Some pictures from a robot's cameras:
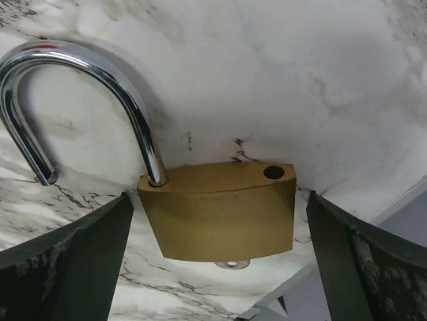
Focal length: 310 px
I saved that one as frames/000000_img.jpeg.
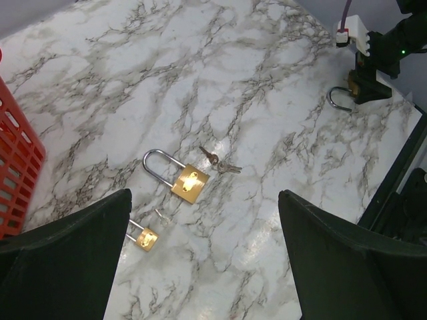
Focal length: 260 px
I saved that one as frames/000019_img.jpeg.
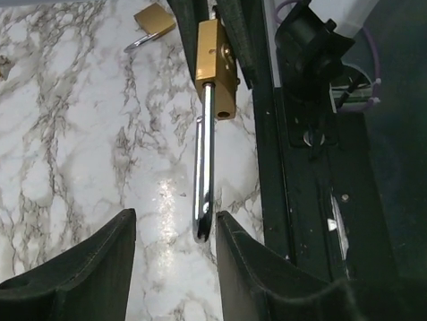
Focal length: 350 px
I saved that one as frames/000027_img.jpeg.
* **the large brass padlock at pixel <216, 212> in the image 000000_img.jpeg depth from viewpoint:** 5.2 inches
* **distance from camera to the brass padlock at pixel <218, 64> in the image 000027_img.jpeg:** 4.9 inches
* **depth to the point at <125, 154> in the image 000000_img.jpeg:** 5.3 inches
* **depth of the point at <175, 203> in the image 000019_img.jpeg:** 17.3 inches
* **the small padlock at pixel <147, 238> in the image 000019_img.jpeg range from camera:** 16.0 inches
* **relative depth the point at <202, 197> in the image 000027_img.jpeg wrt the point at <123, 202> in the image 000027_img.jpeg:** -15.1 inches
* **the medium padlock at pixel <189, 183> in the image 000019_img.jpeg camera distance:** 17.4 inches
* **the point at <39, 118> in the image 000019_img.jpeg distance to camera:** 17.1 inches
